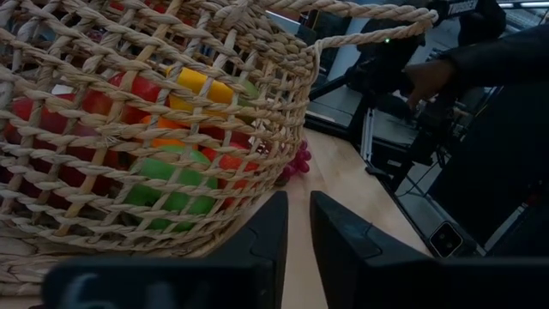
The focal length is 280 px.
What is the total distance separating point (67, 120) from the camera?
0.181 m

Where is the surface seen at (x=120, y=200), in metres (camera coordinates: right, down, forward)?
(-0.111, 0.030, 0.195)

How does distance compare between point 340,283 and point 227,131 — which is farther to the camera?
point 227,131

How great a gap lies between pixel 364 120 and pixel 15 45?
29.15 inches

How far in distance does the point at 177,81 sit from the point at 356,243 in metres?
0.166

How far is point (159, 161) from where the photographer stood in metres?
0.206

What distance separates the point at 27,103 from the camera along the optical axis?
0.178 meters

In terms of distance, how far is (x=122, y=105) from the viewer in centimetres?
17.6

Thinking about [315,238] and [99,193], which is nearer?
[315,238]

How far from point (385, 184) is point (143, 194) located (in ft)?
1.661

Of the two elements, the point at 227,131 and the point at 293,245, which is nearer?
the point at 227,131

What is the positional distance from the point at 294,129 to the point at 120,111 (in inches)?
6.63

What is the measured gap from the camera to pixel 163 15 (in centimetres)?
18.2

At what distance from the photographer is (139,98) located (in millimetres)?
178

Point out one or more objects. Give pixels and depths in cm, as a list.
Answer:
- basket [155,129]: 18.6 cm

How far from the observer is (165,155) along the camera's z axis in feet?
0.640

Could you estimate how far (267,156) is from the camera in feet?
0.849

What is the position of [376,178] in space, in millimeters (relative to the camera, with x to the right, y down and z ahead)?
(218, 45, 608)
